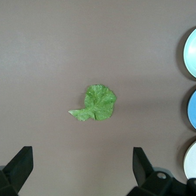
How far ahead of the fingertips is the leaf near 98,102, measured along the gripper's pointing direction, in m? The leaf near 98,102: 0.433 m.
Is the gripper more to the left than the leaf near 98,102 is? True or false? true
